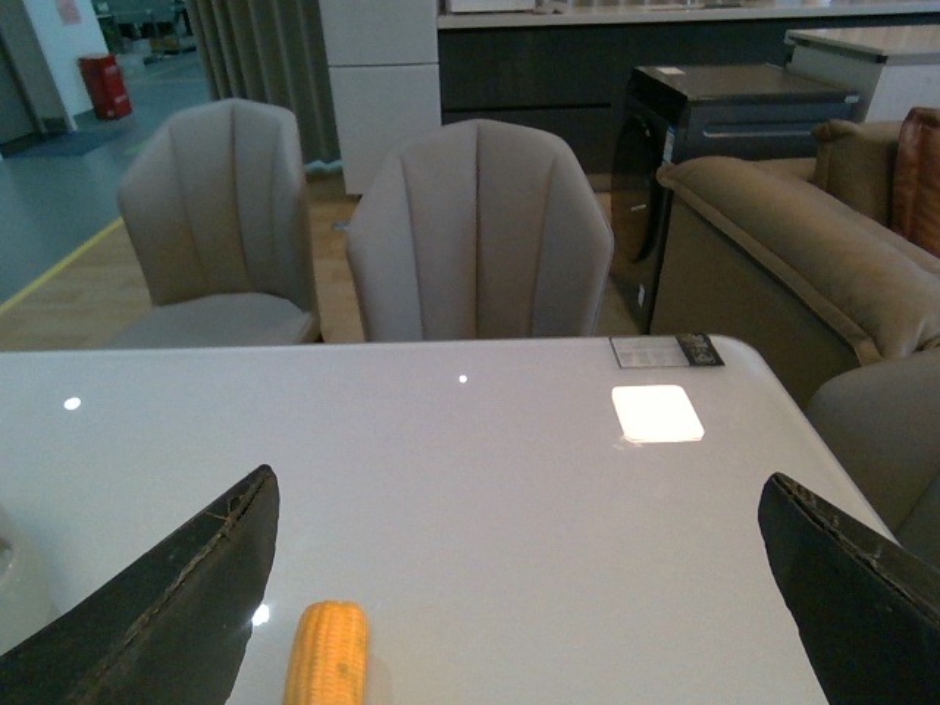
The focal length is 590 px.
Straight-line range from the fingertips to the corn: 33.7 centimetres.
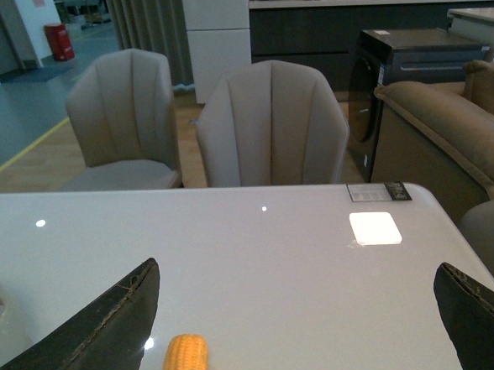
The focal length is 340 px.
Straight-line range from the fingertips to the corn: 33.6 centimetres.
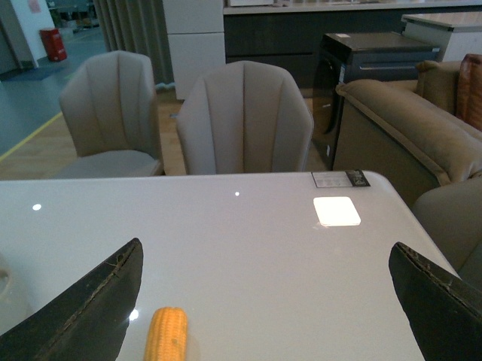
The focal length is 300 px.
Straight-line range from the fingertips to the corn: 33.7 centimetres.
